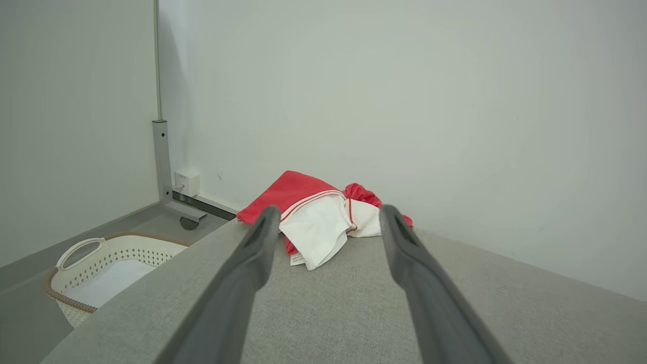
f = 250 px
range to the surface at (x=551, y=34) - 48.8 centimeters
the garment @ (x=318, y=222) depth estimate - 33.9 centimeters
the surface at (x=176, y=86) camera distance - 85.9 centimeters
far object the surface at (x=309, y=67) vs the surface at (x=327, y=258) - the surface at (x=309, y=67)
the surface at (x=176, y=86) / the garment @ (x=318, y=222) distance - 81.6 centimeters
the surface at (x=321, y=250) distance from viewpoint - 31.5 centimeters
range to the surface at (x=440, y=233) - 67.0 centimeters
